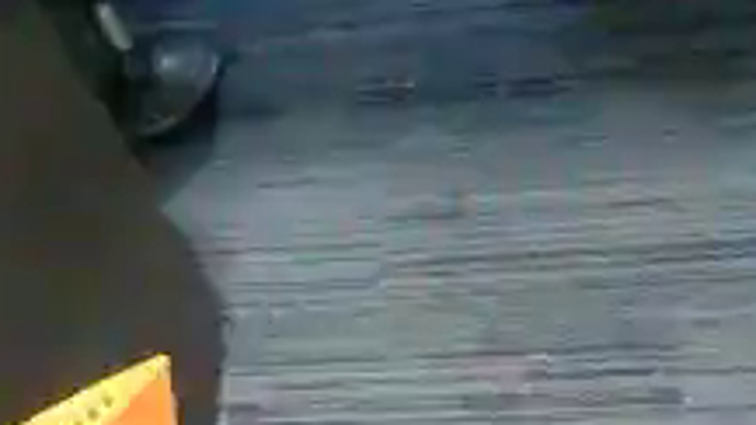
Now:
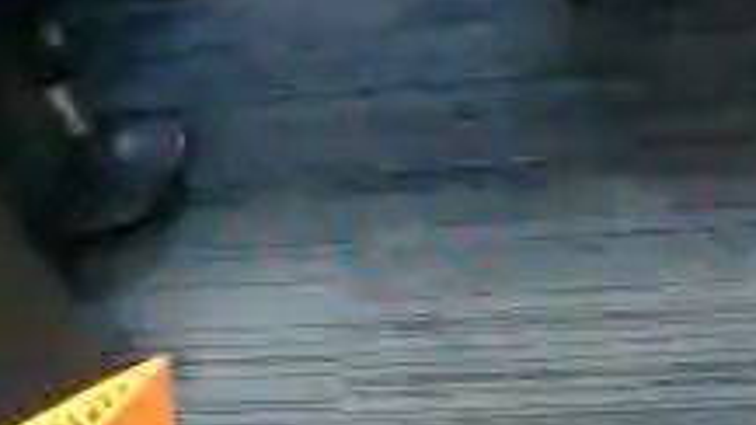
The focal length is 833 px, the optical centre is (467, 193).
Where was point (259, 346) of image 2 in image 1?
[296, 238]
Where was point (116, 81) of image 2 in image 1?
[153, 9]
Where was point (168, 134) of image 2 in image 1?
[204, 55]
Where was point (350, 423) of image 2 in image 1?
[381, 299]
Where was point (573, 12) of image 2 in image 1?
out of view
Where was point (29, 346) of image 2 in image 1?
[107, 197]
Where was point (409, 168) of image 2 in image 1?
[430, 85]
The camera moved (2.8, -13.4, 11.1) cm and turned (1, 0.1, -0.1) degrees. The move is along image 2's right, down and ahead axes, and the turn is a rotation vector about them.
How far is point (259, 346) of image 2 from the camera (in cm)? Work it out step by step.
In image 1: (296, 238)
Lens distortion: small
With the camera's turn undone = (296, 238) rotated by (-1, -0.1, 0.1) degrees = (294, 252)
Disparity in y = 252 − 346 = -94 px
Pixels from centre = 252 − 193 = 59 px
Depth = (focal length × move down − pixels from centre × move ahead) ÷ disparity = (833 × (-13.4) − 59 × 11.1) ÷ (-94) = (-11162.2 − 654.9) ÷ (-94) = -11817.1 ÷ (-94) = 125.7 cm
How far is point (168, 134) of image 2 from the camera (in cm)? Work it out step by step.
In image 1: (204, 55)
Lens distortion: small
With the camera's turn undone = (204, 55) rotated by (-1, -0.1, 0.1) degrees = (203, 69)
Disparity in y = 69 − 134 = -65 px
Pixels from centre = 69 − 193 = -124 px
Depth = (focal length × move down − pixels from centre × move ahead) ÷ disparity = (833 × (-13.4) − (-124) × 11.1) ÷ (-65) = (-11162.2 − (-1376.4)) ÷ (-65) = -9785.8 ÷ (-65) = 150.6 cm
